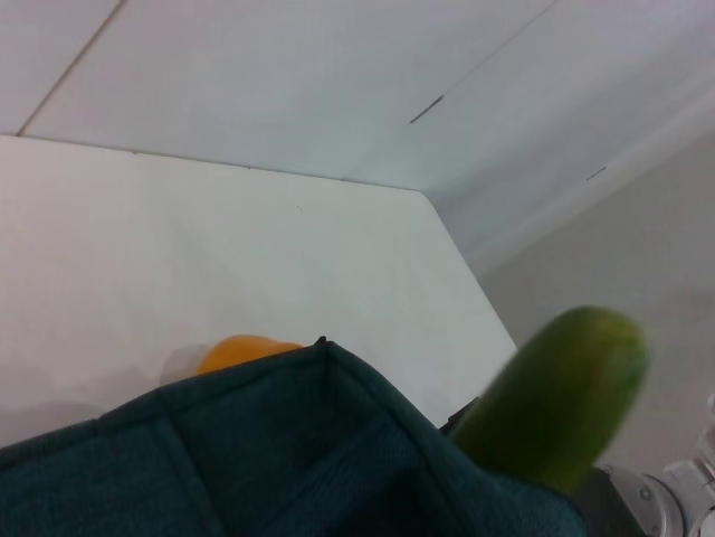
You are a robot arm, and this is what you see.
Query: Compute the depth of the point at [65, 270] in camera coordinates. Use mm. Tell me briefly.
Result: The point at [65, 270] is at a depth of 420 millimeters.
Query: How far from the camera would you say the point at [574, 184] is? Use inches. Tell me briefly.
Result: The distance from the camera to the point at [574, 184] is 50.9 inches.
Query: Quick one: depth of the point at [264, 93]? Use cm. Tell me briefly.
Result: The distance between the lens and the point at [264, 93] is 53.4 centimeters.
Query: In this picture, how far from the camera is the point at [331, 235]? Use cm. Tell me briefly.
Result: Looking through the camera, the point at [331, 235] is about 69.1 centimeters away.
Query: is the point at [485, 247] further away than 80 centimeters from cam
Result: Yes
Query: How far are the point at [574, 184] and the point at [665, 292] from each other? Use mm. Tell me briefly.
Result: Taking depth into account, the point at [574, 184] and the point at [665, 292] are 416 millimeters apart.
